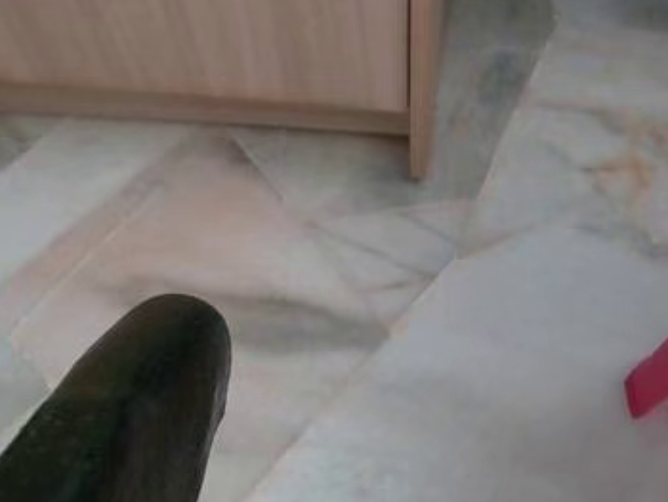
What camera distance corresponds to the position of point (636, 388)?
60.6 cm

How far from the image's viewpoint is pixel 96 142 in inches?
32.84

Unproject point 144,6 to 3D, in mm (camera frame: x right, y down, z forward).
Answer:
(-152, -196, 660)

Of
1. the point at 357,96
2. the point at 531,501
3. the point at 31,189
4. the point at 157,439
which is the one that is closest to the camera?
the point at 157,439

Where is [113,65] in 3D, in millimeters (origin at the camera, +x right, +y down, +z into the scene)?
(-193, -163, 723)

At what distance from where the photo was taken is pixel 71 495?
62mm

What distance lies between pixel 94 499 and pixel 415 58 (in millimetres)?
622

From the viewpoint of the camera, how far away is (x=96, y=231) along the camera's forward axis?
2.503 feet

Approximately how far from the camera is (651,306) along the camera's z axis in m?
0.671

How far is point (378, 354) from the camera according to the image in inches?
26.02

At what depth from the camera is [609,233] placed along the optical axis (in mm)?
721

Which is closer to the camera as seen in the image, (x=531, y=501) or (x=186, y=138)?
(x=531, y=501)

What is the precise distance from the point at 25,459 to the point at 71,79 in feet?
2.401

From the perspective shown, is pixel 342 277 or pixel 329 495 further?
pixel 342 277

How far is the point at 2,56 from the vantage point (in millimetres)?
736

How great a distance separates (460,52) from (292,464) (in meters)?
0.510

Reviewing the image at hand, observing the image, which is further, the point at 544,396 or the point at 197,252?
the point at 197,252

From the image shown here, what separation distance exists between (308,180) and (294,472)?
30.4cm

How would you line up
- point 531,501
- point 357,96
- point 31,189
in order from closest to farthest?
point 531,501 < point 357,96 < point 31,189

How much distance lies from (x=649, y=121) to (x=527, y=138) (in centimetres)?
13.6

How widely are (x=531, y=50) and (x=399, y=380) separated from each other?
441 millimetres

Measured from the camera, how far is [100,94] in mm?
769

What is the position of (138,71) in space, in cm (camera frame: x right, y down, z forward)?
(-17.2, -15.8, 72.4)
